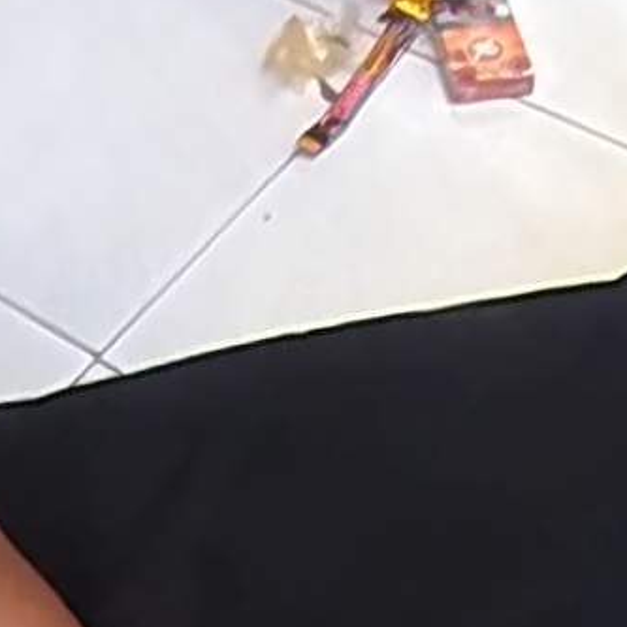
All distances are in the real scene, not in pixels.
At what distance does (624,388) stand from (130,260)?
1.572ft

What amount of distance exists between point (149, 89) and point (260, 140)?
85mm

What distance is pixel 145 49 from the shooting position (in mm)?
850

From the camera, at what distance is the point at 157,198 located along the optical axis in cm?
77.6

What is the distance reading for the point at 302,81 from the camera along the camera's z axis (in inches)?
32.49

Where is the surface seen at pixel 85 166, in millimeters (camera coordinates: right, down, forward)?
(-137, -89, 787)

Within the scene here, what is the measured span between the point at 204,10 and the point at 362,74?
0.14 m

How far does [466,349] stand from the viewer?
330 millimetres

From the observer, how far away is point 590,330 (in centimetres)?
31.1

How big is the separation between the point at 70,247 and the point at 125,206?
4.4 centimetres

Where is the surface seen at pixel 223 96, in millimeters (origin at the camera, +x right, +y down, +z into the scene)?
(-58, -140, 828)

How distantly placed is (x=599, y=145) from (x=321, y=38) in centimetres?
19.2

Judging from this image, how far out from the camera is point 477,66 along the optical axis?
81.4cm

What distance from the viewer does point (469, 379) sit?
0.33 metres

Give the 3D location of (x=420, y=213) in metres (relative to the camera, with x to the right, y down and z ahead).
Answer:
(0.065, -0.060, 0.764)

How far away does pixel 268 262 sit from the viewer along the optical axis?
0.75m

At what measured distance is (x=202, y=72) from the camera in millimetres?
839
